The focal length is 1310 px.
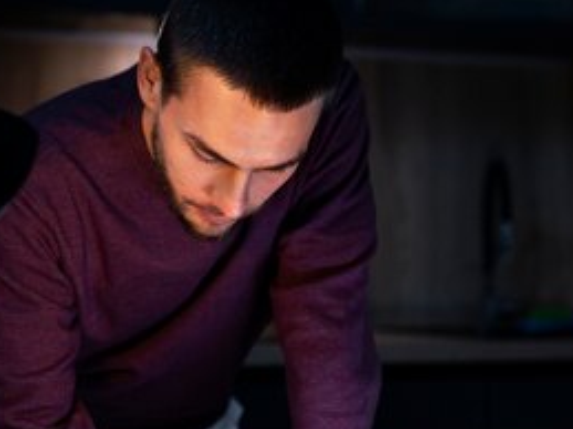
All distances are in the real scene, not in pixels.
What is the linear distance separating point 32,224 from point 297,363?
1.18ft

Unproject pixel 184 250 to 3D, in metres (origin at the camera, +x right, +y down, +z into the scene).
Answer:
(-0.12, 0.04, 1.52)

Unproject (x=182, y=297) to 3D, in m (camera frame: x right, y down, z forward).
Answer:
(-0.13, 0.10, 1.59)

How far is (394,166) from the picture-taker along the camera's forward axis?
3.29 m

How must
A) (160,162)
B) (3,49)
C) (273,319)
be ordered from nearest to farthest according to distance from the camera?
(160,162), (273,319), (3,49)

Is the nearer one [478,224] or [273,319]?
[273,319]

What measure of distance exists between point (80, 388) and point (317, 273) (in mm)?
352

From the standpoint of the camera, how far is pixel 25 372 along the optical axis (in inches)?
53.3

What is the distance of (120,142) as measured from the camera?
1.49 meters

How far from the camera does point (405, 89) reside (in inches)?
130

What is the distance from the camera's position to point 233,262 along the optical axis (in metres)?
1.57

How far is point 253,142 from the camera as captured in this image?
1.24 meters

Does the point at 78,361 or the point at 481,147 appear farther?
the point at 481,147

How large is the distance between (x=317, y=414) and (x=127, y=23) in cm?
153

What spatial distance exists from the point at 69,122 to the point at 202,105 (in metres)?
0.30

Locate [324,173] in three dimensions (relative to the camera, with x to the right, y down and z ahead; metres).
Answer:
(0.04, -0.05, 1.56)

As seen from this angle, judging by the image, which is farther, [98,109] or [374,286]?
[374,286]

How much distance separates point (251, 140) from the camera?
1240 mm

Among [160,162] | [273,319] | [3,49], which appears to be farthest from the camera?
[3,49]

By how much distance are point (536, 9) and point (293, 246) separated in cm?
185

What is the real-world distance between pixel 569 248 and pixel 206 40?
236 centimetres

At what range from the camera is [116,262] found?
150 cm

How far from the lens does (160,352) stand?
1630 mm
